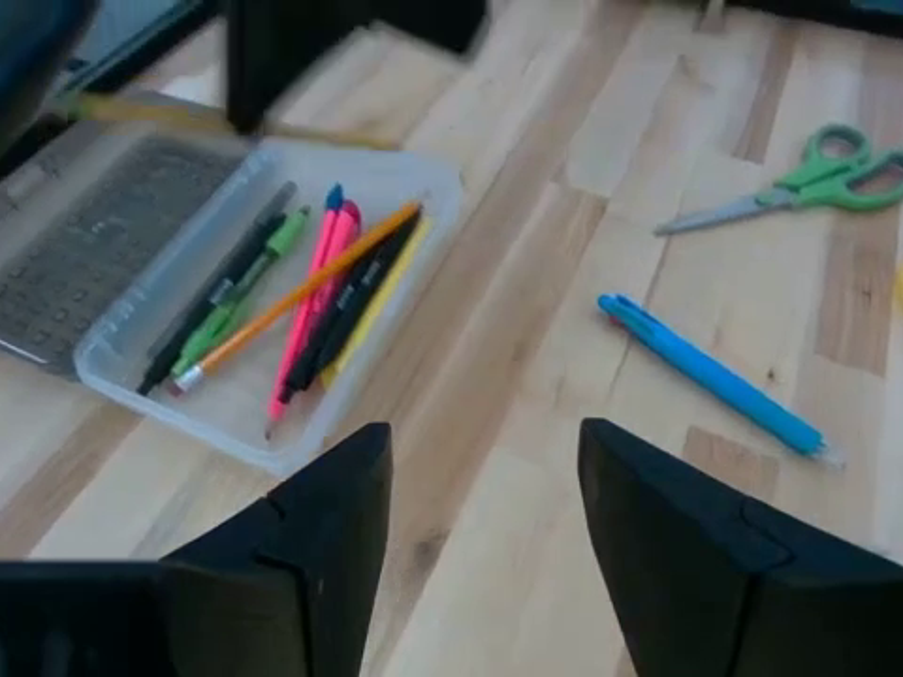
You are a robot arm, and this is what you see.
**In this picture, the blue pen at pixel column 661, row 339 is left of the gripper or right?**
Right.

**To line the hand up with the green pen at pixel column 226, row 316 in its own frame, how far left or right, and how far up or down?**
Left: 0.130 m / down: 0.049 m.

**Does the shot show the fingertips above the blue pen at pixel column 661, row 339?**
No.

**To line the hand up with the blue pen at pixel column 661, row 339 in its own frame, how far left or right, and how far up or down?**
Right: 0.115 m / down: 0.057 m.

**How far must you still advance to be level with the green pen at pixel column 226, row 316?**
0.239 m.

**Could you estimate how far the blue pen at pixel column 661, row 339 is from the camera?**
0.337 m.

